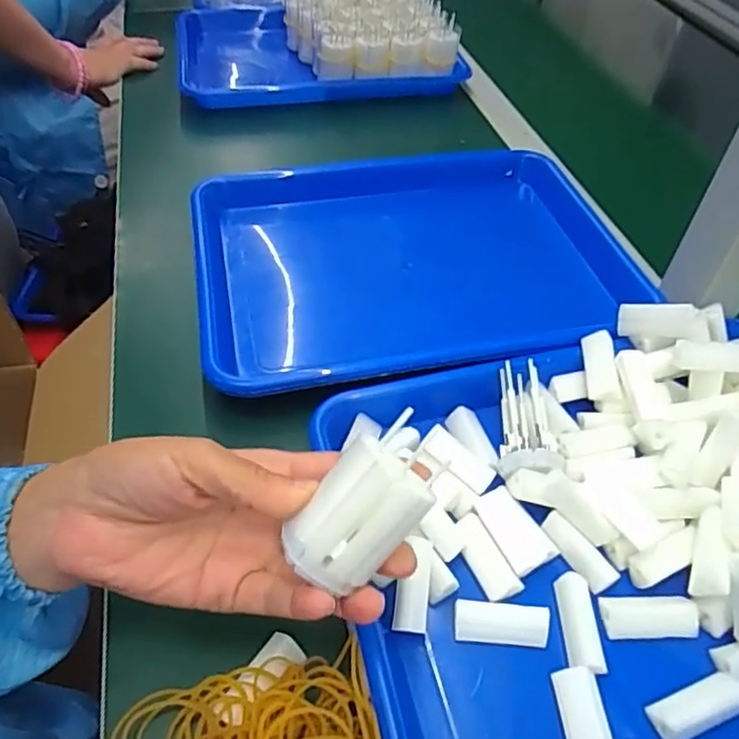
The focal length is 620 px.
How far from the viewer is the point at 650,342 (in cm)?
41.0

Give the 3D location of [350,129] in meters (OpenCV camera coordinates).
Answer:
(-0.021, -0.271, 0.701)

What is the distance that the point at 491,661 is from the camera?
0.31 metres

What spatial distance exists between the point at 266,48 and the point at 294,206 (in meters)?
0.42

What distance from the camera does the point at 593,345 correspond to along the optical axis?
0.41m

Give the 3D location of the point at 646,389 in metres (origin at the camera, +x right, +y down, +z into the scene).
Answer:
(0.179, 0.013, 0.401)

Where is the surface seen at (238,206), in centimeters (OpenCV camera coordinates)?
(-11.6, -14.5, 55.0)

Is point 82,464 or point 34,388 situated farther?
point 34,388

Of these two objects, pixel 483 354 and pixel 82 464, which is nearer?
pixel 82 464

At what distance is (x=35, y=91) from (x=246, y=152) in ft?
1.54

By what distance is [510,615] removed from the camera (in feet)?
1.01

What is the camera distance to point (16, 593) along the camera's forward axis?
0.902 feet

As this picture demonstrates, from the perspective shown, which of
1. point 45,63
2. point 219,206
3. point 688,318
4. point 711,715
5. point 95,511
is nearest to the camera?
point 95,511

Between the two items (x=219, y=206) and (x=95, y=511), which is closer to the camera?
(x=95, y=511)

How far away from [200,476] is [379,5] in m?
0.69

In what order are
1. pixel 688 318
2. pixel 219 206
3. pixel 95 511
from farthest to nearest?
pixel 219 206 > pixel 688 318 > pixel 95 511

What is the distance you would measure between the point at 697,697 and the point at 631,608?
46mm

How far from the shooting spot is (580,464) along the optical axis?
367mm

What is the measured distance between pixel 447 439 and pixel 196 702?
0.609 ft

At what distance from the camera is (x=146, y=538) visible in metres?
0.26

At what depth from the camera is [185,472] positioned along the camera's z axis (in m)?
0.25

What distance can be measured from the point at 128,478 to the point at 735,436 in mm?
321

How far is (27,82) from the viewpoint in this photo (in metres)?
0.91
